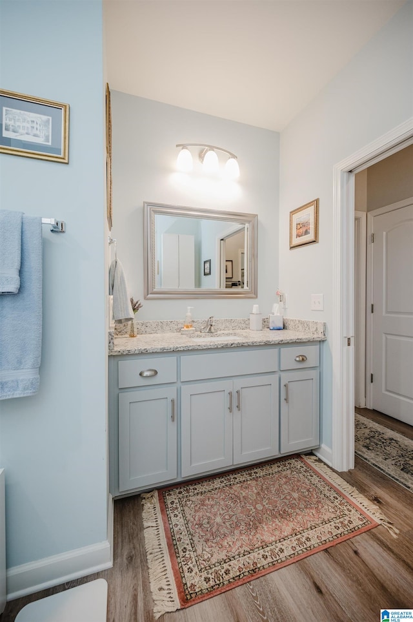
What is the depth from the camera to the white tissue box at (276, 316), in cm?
231.8
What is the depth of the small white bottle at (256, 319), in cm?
230.7
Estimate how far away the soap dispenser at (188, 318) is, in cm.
215.2
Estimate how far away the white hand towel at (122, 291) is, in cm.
167.1
